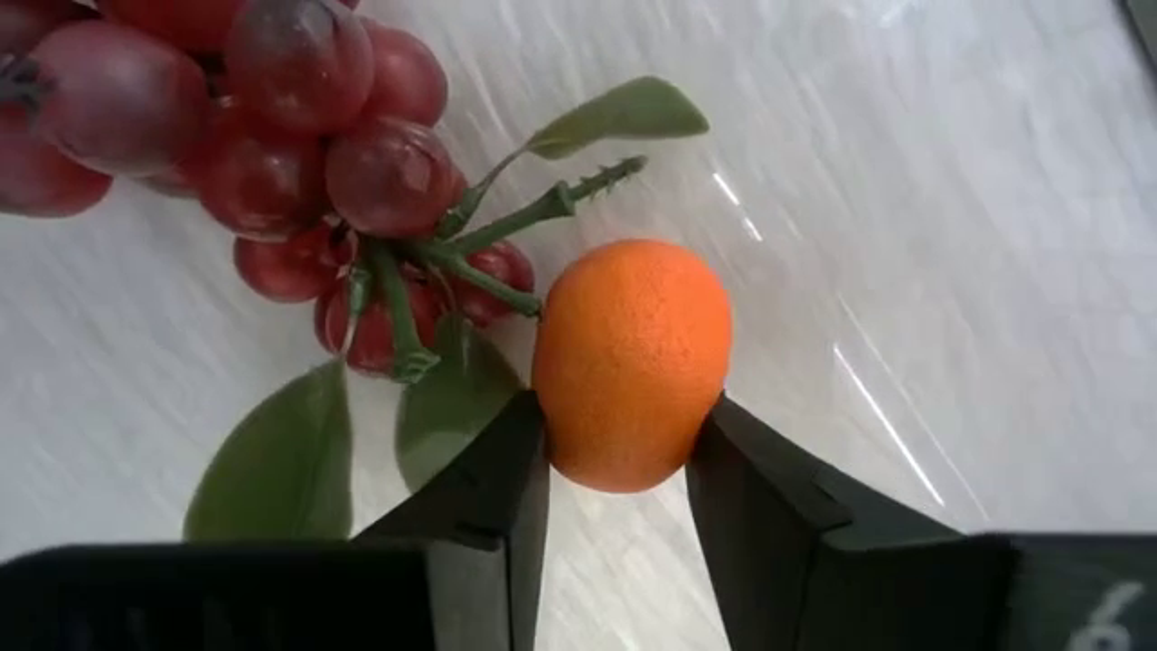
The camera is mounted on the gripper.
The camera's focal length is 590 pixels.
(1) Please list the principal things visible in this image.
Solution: Orange citrus fruit, red grapes, green leaves, green stems, black gripper jaws
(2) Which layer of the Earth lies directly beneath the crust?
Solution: The mantle lies directly beneath the Earth's crust.
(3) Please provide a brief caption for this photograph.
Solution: Gripper holding an orange citrus fruit beside red grapes
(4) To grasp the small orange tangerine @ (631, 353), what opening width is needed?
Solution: approx. 3.1 cm
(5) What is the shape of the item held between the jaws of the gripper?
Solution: The item is rounded and slightly elongated, resembling an oval.
